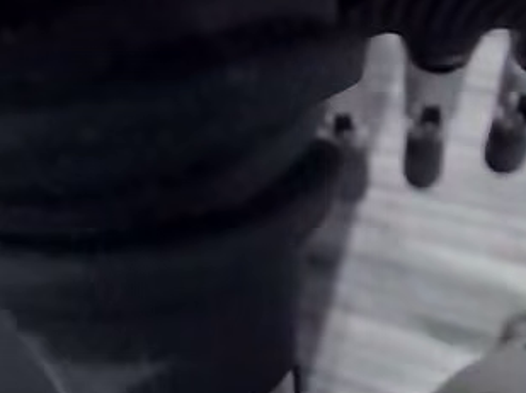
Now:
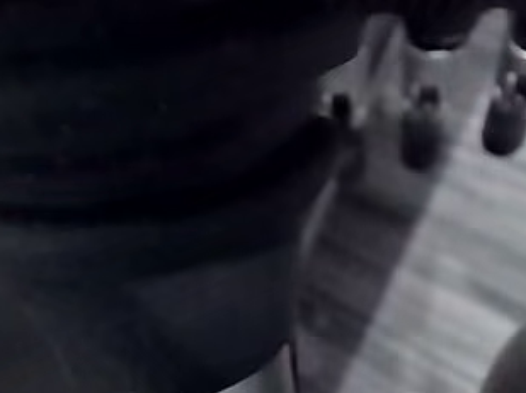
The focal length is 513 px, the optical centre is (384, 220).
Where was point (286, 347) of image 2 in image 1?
on the gripper
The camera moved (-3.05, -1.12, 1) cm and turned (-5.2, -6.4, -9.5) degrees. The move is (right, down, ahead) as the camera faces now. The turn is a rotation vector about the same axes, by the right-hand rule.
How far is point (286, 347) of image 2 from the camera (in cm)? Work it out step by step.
Match in image 1: it moves with the camera, so can't triangulate
Estimated depth ≈ 8.5 cm
